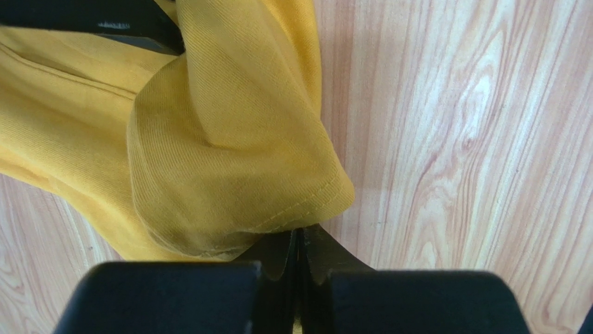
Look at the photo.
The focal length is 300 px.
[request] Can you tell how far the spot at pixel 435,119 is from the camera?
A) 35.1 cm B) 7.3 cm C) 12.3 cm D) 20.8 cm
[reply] C)
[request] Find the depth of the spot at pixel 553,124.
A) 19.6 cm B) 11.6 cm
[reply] B)
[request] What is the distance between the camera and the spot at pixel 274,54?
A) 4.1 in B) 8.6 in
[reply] A)
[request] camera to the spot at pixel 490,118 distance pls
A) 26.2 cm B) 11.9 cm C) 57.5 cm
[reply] B)
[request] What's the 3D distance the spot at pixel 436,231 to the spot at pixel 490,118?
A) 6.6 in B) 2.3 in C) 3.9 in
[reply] B)
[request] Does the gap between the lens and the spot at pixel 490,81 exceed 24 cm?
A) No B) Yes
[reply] A)
